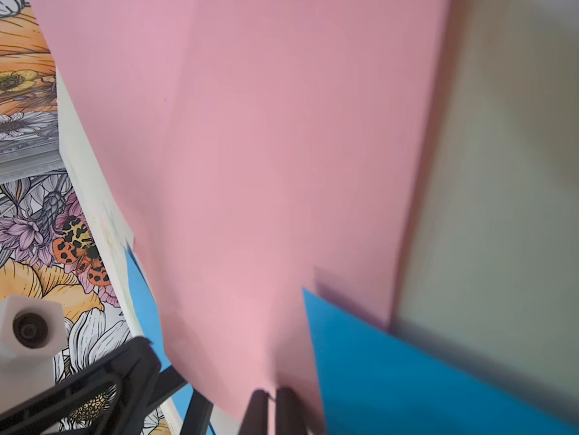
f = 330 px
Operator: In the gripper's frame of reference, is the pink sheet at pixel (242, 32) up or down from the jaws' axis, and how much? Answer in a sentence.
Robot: Go 0.088 metres up.
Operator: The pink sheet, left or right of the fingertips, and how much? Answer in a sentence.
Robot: I'd say 0.006 metres to the left.
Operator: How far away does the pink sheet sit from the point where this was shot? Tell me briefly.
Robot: 0.058 metres, roughly.
